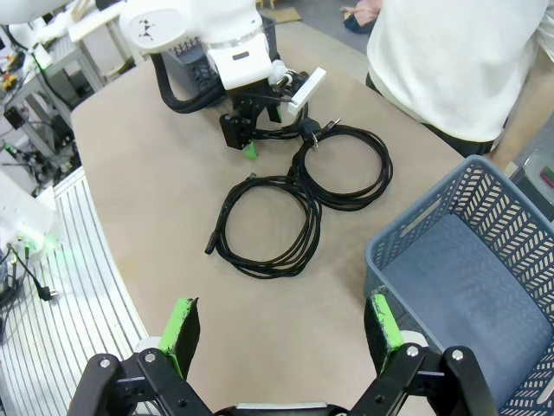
point (323, 114) or point (363, 332) in front: Point (363, 332).
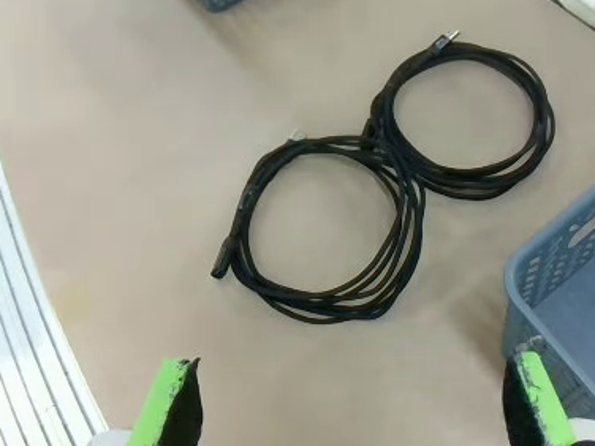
point (209, 438) or point (247, 26) in front: Point (209, 438).
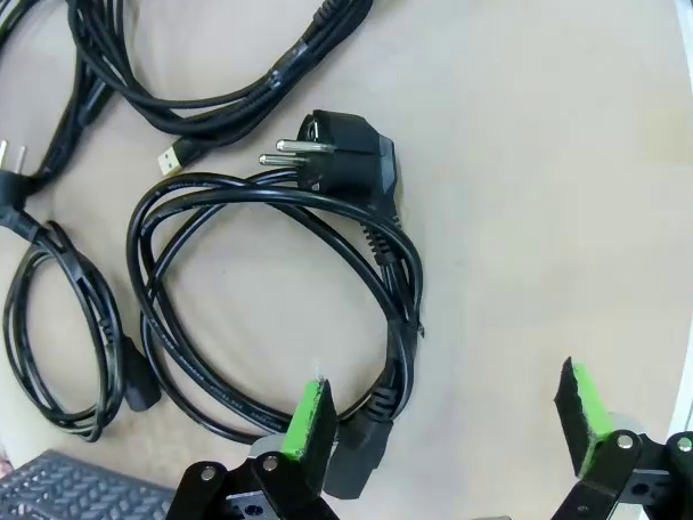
point (64, 494) or point (123, 5) in front: Point (123, 5).
